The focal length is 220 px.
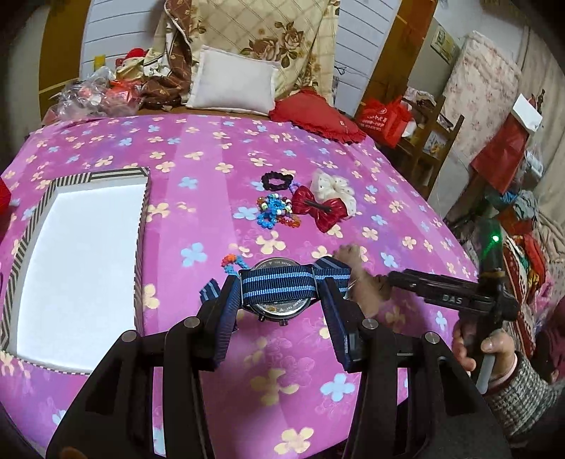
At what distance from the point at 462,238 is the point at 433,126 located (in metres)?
1.141

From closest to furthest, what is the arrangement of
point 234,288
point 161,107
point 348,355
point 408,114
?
point 348,355
point 234,288
point 161,107
point 408,114

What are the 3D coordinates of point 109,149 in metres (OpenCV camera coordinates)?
(-0.421, -0.200, 0.387)

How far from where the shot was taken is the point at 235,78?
2.620ft

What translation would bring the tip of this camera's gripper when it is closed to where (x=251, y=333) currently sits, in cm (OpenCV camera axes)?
(-3.1, 8.3, 9.9)

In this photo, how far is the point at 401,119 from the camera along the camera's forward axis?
107.9 cm

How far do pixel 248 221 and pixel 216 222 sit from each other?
5.3 cm

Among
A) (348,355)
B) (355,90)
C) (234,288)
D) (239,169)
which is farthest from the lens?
(355,90)

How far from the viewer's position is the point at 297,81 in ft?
3.111

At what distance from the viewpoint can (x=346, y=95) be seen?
3.926ft

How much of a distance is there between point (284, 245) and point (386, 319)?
0.201 m

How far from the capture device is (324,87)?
3.196 feet

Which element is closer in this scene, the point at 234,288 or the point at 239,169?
the point at 234,288

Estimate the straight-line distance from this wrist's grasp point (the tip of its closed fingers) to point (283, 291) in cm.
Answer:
1.4

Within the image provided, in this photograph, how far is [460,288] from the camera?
6.23 inches

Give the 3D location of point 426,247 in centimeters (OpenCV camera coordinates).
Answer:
(37.3, 4.2, 45.9)

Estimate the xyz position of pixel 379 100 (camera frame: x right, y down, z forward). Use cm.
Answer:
(71.1, -92.9, 123.3)

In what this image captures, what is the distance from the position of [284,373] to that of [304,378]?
0.98 inches

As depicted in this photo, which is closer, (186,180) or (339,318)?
(339,318)

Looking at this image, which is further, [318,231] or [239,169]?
[239,169]

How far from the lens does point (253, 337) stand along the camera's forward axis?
8.91 inches

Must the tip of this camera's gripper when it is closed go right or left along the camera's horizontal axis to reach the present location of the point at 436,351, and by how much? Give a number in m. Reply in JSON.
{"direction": "right", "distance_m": 0.057}

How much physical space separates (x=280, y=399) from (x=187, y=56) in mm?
1158

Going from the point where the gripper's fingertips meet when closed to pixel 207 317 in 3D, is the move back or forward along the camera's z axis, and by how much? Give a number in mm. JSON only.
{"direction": "back", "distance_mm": 51}

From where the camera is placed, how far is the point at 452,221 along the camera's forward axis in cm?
156.3

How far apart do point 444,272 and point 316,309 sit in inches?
14.88

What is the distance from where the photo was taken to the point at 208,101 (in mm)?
779
